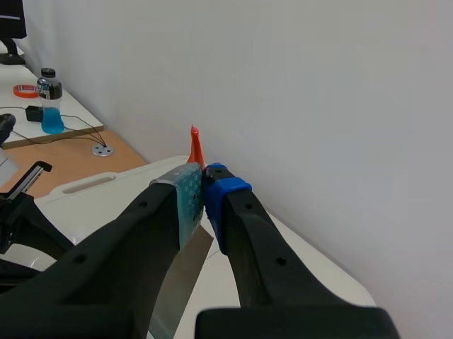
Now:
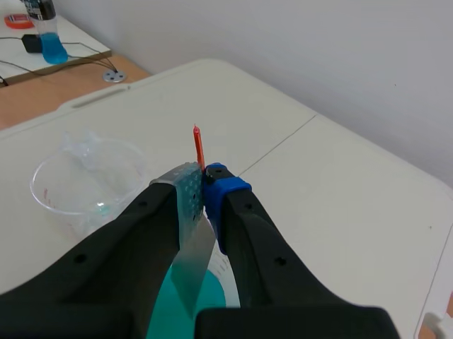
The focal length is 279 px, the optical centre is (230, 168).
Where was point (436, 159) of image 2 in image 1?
[363, 261]
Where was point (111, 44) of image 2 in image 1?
[104, 119]
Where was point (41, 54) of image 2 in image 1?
[40, 123]
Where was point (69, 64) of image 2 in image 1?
[64, 137]
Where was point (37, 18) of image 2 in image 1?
[45, 97]
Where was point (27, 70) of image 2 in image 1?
[24, 138]
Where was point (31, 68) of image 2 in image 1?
[28, 136]
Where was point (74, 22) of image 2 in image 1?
[75, 97]
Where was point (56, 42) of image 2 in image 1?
[56, 116]
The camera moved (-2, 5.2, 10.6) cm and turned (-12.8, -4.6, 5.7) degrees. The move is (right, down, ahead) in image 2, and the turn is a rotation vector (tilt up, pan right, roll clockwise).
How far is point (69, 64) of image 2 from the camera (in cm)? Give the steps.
Same point in image 1: (64, 137)
Lens distortion: small
With the camera's turn undone = (64, 137) rotated by (12.8, 4.6, -5.7) degrees = (81, 90)
Disparity in y = 90 - 64 = 26 px
Pixels from centre = 90 - 168 = -78 px
Depth = (focal length · move down - pixels from centre · move ahead) / disparity = (279 · 5.2 - (-78) · 10.6) / 26 = (1450.8 - (-826.8)) / 26 = 2277.6 / 26 = 87.6 cm
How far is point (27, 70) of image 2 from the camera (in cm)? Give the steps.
Same point in image 1: (24, 138)
Lens distortion: too large to triangulate
Estimated depth ≈ 81.6 cm
